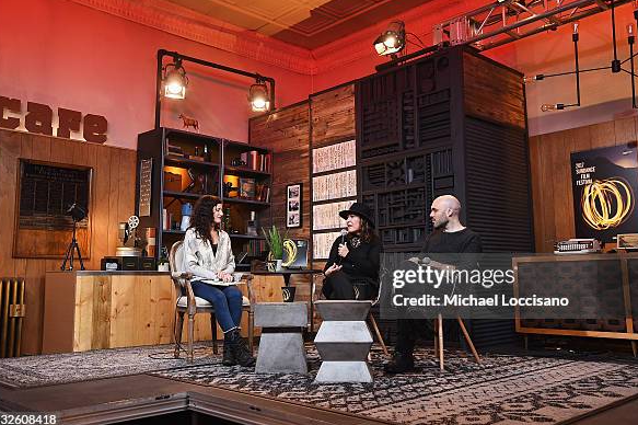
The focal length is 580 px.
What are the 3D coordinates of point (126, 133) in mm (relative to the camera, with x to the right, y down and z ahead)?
(-2386, -983, 7150)

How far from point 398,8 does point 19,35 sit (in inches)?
185

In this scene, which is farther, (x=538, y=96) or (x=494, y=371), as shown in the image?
(x=538, y=96)

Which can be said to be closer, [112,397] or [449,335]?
[112,397]

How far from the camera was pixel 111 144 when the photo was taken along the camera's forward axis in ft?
22.9

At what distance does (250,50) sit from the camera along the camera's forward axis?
8.58m

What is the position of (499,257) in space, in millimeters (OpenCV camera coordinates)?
(1811, 455, 5784)

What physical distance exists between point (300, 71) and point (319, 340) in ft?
21.2

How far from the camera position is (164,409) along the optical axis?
10.3 ft

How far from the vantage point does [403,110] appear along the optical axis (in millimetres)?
6381

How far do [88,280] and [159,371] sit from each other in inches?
81.5

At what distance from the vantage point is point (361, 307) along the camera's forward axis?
143 inches

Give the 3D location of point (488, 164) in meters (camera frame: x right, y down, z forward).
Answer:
(1.77, -0.50, 6.02)

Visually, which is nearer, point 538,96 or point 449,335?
point 449,335

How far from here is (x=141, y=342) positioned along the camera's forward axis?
606 centimetres

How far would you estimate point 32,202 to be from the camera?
6268mm

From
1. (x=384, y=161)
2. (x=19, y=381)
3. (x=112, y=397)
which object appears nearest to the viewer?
(x=112, y=397)

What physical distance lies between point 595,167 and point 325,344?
3.92 meters

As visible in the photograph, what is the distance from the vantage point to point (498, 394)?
3.16 m

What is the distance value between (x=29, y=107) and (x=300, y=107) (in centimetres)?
327

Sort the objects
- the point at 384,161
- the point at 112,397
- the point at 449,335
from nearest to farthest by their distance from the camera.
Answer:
the point at 112,397
the point at 449,335
the point at 384,161

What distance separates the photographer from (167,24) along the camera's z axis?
25.1 feet

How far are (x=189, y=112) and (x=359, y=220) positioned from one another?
13.2ft
